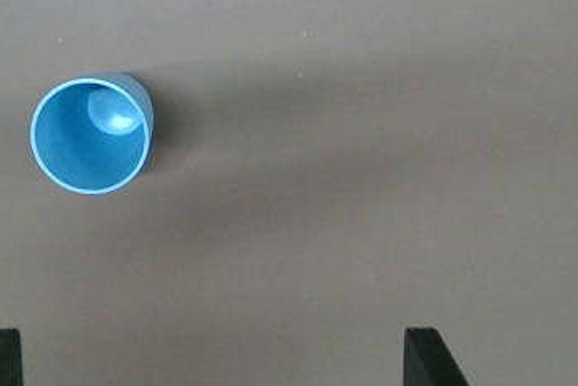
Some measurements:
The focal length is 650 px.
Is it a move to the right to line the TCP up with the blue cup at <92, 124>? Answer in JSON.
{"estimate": false}
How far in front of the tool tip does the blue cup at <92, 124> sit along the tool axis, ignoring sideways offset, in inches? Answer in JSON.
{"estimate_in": 14.0}
